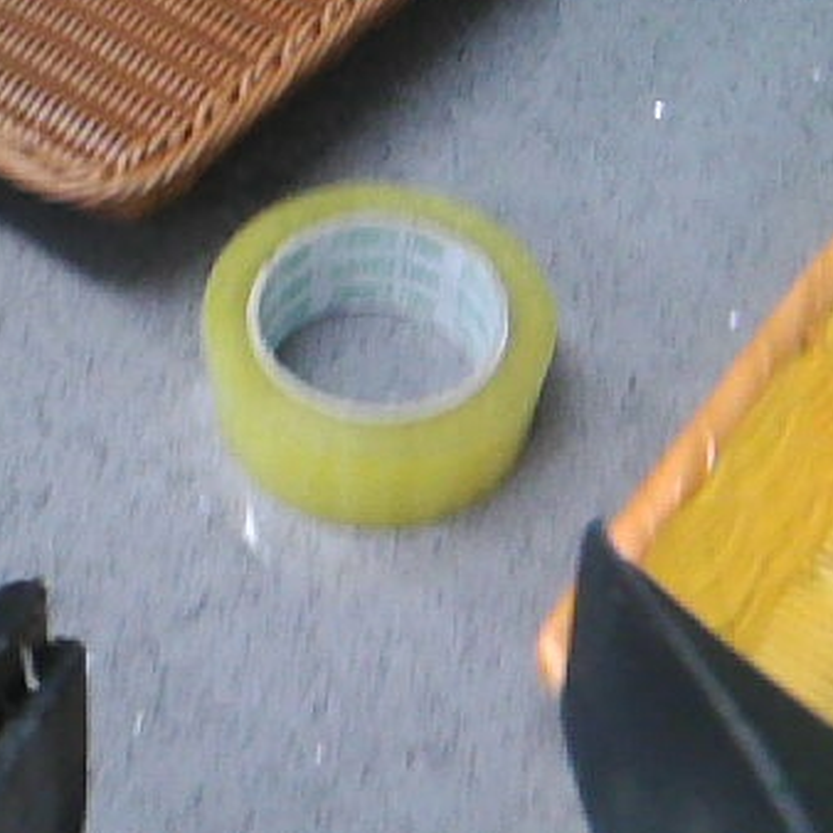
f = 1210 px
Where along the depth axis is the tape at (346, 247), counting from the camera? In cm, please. 41.3 centimeters
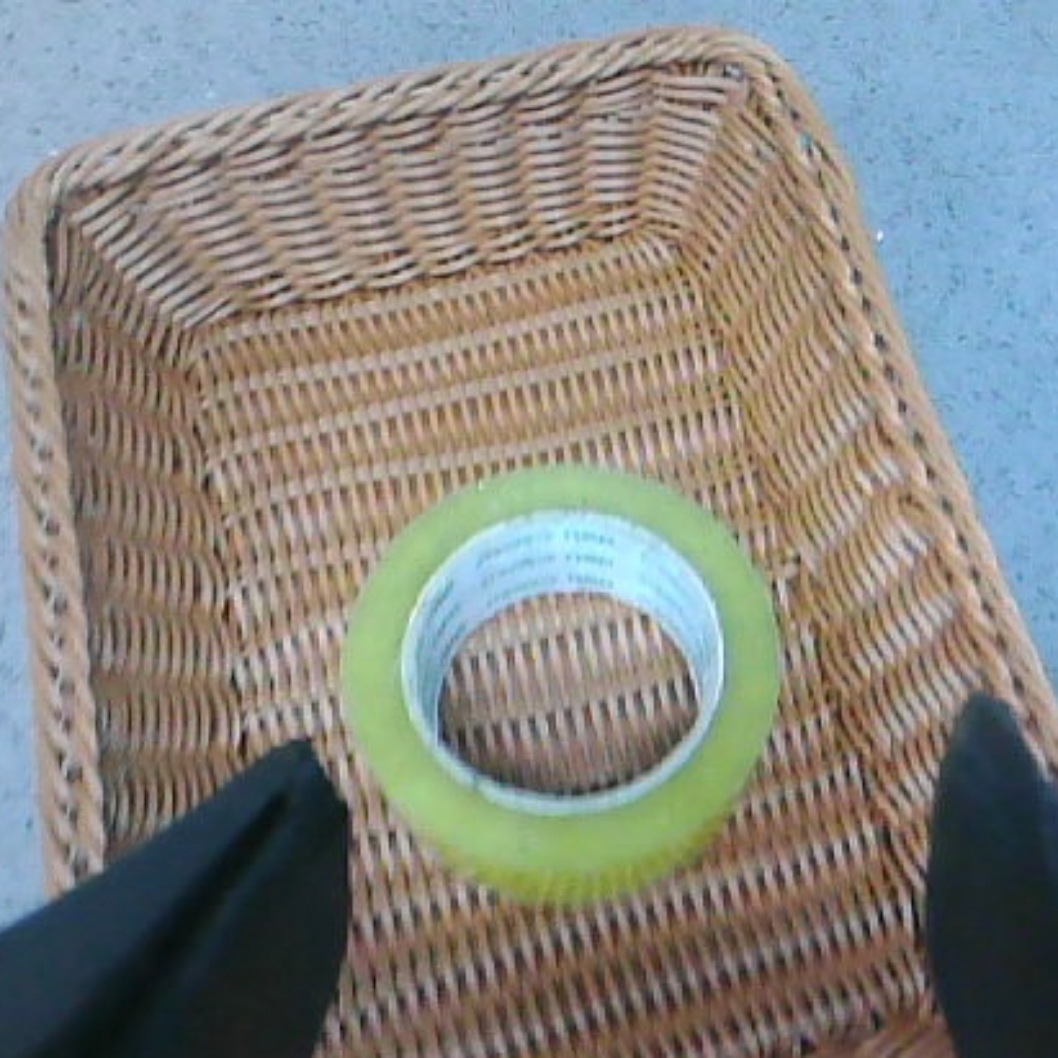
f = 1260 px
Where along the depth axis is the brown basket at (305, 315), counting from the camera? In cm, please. 42.0 centimeters
